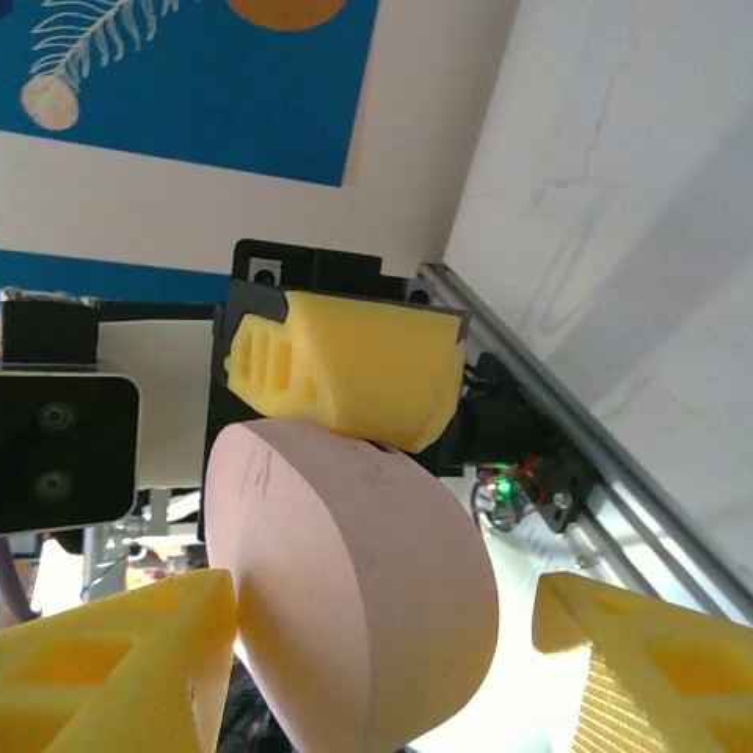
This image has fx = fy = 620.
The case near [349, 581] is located 2 cm from the end effector's fingertips.
